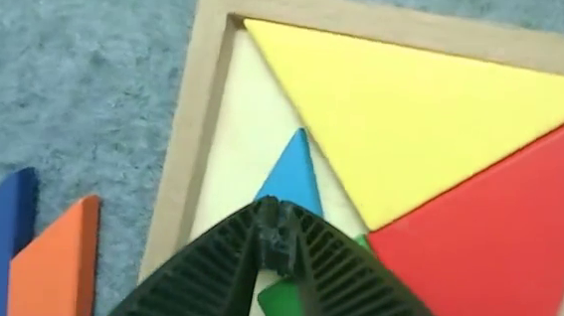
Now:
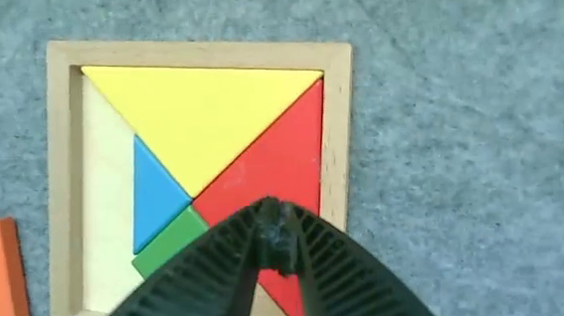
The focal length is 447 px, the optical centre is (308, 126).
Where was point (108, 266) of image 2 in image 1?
hidden
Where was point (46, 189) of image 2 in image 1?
[152, 168]
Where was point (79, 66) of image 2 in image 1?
[241, 16]
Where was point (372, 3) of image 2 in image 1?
out of view
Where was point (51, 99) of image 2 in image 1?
[191, 54]
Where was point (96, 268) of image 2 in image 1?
hidden
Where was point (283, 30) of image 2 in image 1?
[546, 17]
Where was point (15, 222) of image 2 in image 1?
[100, 202]
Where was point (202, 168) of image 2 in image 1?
[391, 191]
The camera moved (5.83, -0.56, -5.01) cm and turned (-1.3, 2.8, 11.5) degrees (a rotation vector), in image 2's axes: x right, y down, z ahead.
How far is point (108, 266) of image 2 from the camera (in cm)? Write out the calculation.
Match in image 1: hidden, so can't triangulate
Depth by eye ≈ 18.5 cm
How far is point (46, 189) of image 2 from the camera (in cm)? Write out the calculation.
Match in image 1: (152, 168)
Lens distortion: small
Without the rotation = (152, 168) rotated by (1.3, -2.8, -11.5) degrees = (138, 191)
Disparity in x = 138 − 46 = 92 px
Pixels from centre = 138 − 308 = -170 px
Depth = (focal length × move right − pixels from centre × move ahead) ÷ disparity = (447 × 5.83 − (-170) × (-5.01)) ÷ 92 = (2606.01 − 851.7) ÷ 92 = 1754.31 ÷ 92 = 19.1 cm
